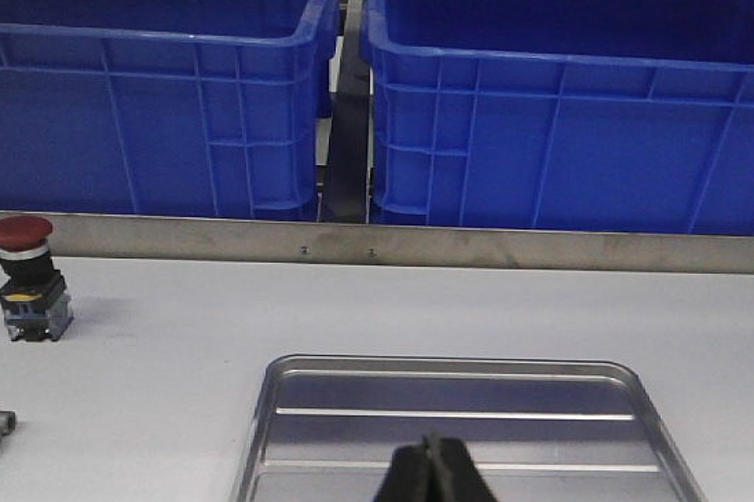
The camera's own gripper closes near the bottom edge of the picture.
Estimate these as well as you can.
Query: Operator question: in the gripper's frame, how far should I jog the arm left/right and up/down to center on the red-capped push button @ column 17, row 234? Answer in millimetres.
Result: 254 to the left, then 34 down
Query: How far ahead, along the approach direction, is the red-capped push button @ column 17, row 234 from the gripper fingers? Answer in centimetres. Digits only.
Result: 31.3
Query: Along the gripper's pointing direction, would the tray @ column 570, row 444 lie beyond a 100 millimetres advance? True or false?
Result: True.
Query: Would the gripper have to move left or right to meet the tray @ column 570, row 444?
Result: right
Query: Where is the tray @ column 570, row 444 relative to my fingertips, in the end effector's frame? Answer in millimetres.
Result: 83 to the right, then 141 down, then 243 forward
